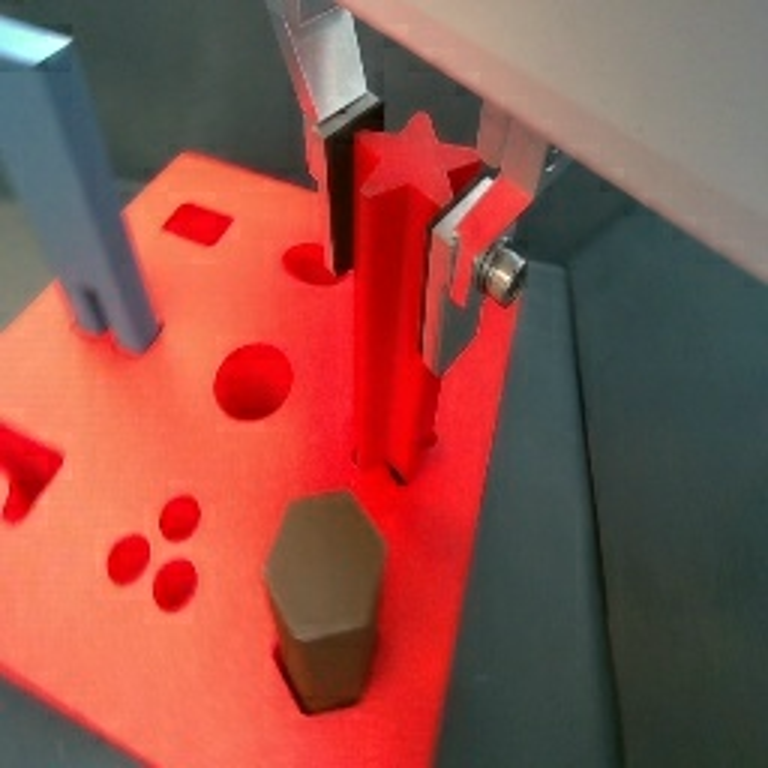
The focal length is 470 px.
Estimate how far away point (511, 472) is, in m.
0.26
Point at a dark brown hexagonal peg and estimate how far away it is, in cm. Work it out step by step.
Pixel: (325, 559)
Edge pixels: (271, 603), (376, 603)
Size in pixels = 376 - 271 = 105 px
Real size ≈ 2.6 cm
Depth = focal length * real size / size in pixels = 470 * 2.6 / 105 = 11.6 cm
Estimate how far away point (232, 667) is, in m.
0.15
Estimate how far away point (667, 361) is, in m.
0.25
